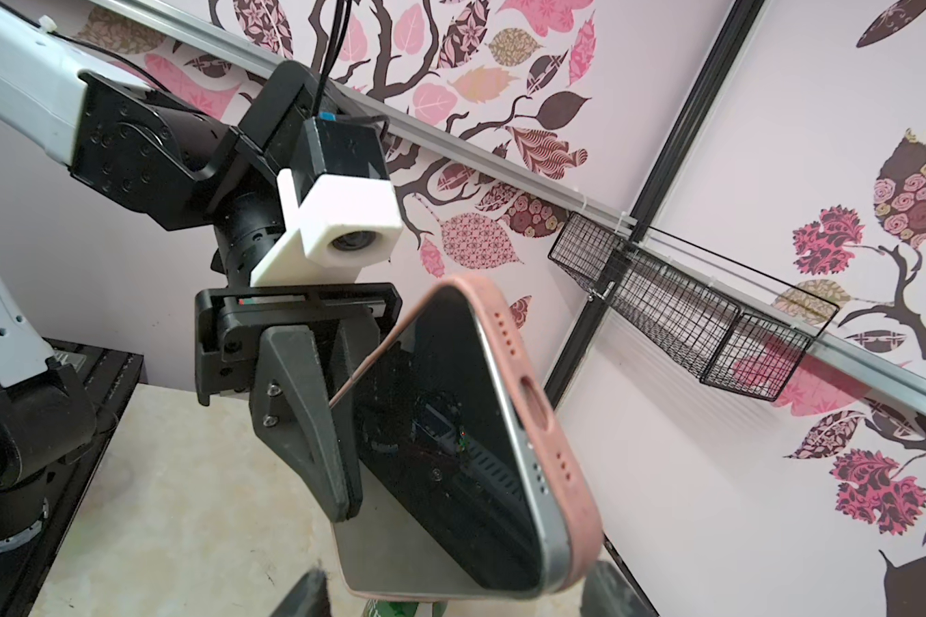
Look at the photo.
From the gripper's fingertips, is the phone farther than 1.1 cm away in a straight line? Yes.
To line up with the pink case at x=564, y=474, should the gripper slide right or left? right
